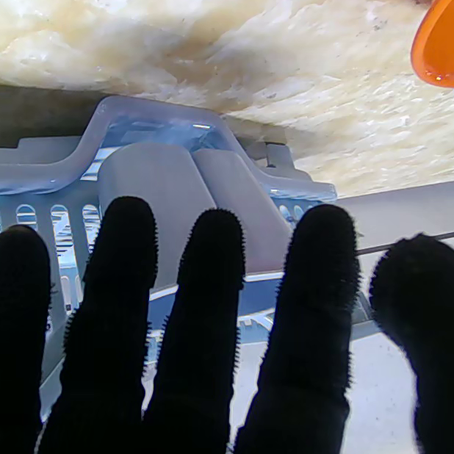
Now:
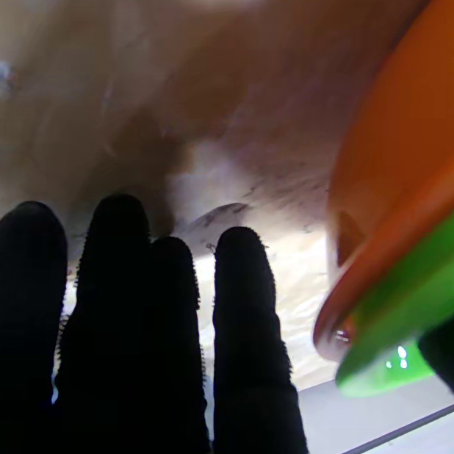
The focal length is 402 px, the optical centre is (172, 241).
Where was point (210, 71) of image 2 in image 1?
out of view
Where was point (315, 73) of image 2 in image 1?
out of view
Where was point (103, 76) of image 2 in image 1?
out of view
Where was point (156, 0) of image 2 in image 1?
out of view
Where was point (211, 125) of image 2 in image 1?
out of view
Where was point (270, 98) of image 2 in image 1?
out of view
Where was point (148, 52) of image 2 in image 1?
out of view
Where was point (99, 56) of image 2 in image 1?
out of view
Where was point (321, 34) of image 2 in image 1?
out of view
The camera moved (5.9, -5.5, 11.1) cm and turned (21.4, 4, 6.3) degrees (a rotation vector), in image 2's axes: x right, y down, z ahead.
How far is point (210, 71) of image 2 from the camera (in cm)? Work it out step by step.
Match in image 1: out of view, so can't triangulate
Depth ≈ 9.6 cm
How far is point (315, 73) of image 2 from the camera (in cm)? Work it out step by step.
Match in image 1: out of view, so can't triangulate
Depth ≈ 10.7 cm
